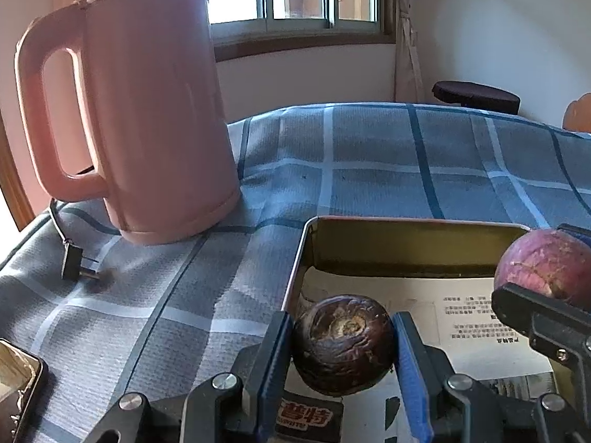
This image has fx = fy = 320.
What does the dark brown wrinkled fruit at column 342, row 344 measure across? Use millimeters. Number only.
37
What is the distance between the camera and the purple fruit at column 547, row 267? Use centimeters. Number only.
10.2
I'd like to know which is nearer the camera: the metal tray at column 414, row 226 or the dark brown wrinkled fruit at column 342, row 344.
dark brown wrinkled fruit
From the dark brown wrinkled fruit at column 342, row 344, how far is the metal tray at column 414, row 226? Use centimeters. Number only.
11.4
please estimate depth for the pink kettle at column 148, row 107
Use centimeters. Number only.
20.1
